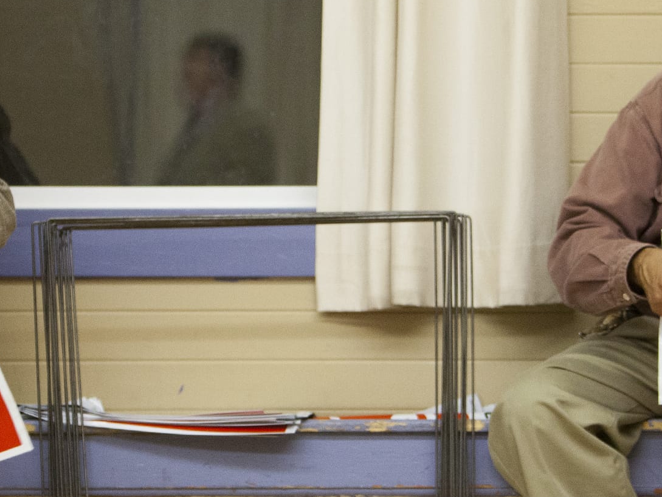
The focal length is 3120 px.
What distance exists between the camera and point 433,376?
5927mm

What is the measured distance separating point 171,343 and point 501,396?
2.36ft

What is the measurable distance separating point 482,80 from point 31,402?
1051mm

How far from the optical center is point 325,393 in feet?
19.7

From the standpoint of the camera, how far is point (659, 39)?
6.05 meters

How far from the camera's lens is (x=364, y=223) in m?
5.70

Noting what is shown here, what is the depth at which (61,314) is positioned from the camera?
568 cm

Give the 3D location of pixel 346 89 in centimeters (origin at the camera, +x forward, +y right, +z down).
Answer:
(583, 3, -30)

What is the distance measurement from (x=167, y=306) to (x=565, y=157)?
821 millimetres

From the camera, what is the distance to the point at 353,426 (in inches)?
203

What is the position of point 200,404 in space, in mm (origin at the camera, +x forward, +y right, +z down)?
(5994, -250, 299)

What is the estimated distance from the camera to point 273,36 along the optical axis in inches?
243

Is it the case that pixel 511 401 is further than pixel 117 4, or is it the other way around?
pixel 117 4

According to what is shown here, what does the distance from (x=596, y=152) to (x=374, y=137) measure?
0.46 m

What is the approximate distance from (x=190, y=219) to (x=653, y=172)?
2.58ft

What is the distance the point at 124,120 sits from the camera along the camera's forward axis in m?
6.18

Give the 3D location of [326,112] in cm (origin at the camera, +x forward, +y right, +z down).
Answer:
(583, -1, -25)

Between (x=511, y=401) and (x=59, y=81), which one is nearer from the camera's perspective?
(x=511, y=401)

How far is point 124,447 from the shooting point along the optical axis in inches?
202

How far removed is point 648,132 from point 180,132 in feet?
3.99

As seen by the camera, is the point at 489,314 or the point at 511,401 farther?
the point at 489,314
